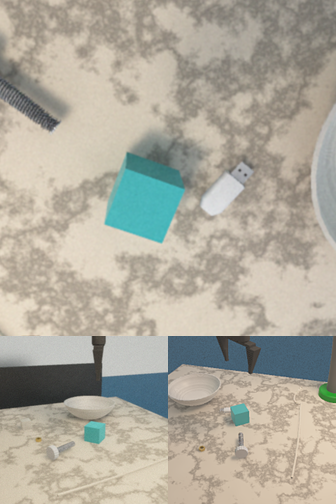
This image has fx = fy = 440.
The plug located at 225,189 lies at roughly 12 in from the camera.
Comparing how far the point at 69,325 and the block located at 144,198 are from the camera, the farther is the point at 69,325.
Seen from the camera, the point at 134,183 lies at a depth of 10 in.
From the lens, the point at 305,61 is about 11 in away.
In camera coordinates, the point at 286,259 has a depth of 13 in.
